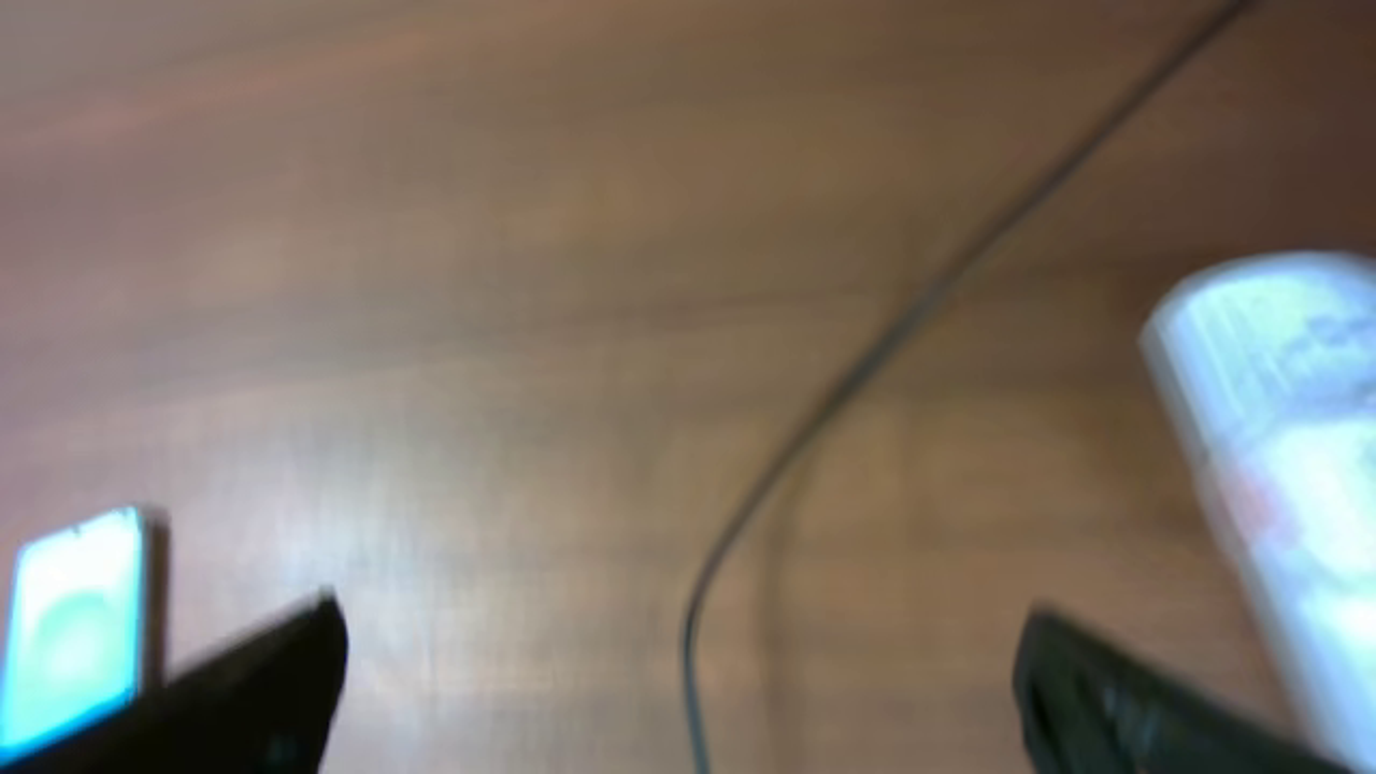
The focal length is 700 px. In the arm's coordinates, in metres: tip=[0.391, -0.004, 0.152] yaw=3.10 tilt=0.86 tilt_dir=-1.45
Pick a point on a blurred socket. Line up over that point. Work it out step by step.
Blurred socket: pixel (1269, 450)
Going straight down, the gripper lands at: (768, 672)
Gap right in the picture ≈ 0.144 m
Gap up in the picture ≈ 0.055 m
Picture right, in the arm's axes = (cos(yaw), sin(yaw)) = (cos(3.10), sin(3.10)) = (-0.999, 0.042)
Picture up, in the arm's axes = (-sin(yaw), cos(yaw)) = (-0.042, -0.999)
Move = gap right · picture right + gap up · picture up = 0.144 · (-0.999, 0.042) + 0.055 · (-0.042, -0.999) = (-0.146, -0.049) m
New position = tip + move = (0.391, -0.004) + (-0.146, -0.049) = (0.245, -0.053) m
Distance to move = √((-0.146)² + (-0.049)²) = 0.154 m
Already lined up (within 0.02 m)? 0.154 ≥ 0.02, so no
